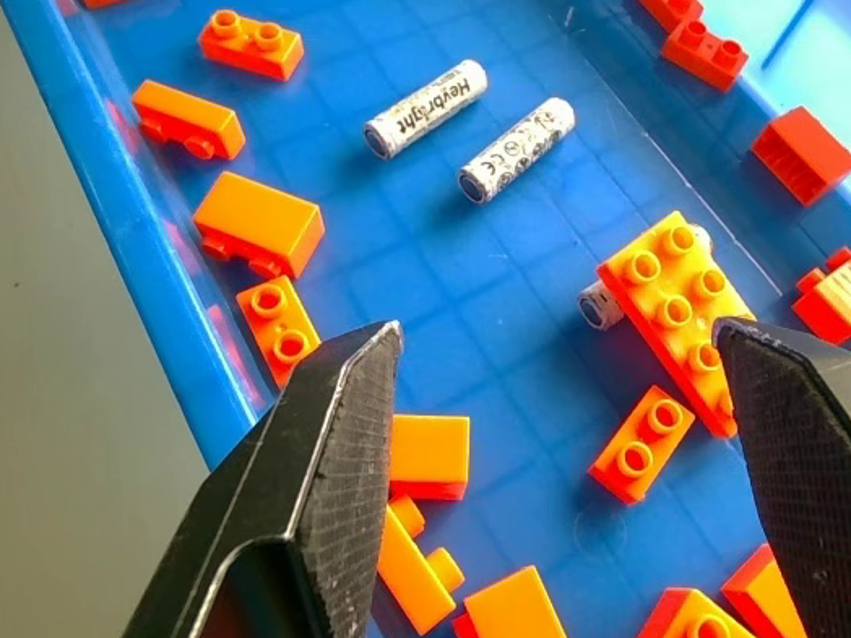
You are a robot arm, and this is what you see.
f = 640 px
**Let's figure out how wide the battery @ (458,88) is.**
1.3 centimetres

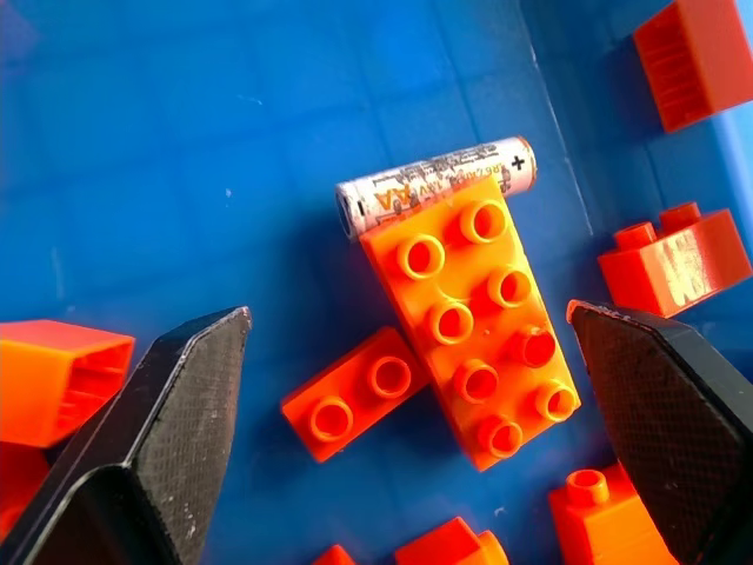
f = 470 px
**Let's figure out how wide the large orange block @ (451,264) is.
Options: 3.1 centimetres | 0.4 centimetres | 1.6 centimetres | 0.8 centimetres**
3.1 centimetres

